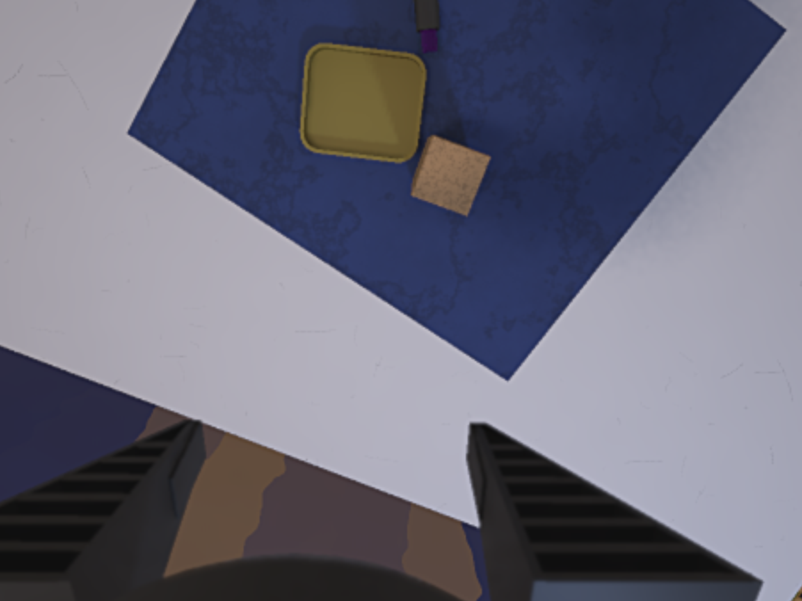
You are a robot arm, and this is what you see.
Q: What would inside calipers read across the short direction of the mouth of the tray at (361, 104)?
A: 7 cm
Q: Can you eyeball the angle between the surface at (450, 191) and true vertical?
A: 90 deg
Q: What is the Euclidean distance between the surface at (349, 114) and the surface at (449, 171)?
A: 15 cm
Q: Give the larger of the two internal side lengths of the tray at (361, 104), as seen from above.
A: 9 cm
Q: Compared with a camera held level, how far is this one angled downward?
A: 74 deg
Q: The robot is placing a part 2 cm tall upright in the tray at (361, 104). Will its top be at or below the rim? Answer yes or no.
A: no
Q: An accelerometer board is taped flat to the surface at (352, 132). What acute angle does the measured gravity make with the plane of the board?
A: 90 deg
